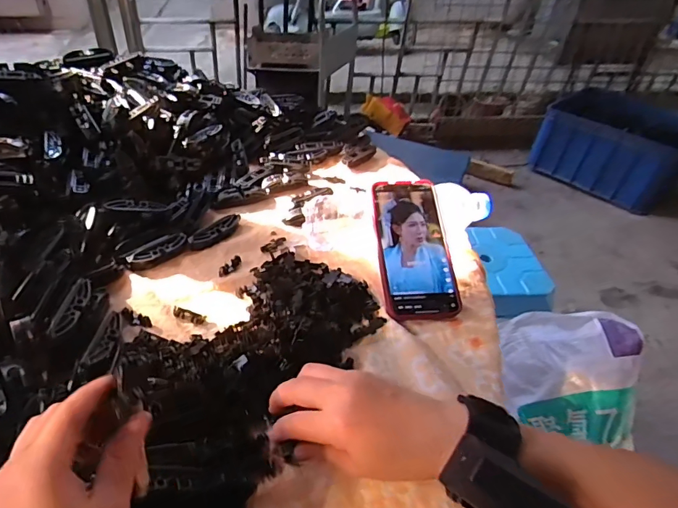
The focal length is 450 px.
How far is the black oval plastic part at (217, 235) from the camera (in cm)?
54.1
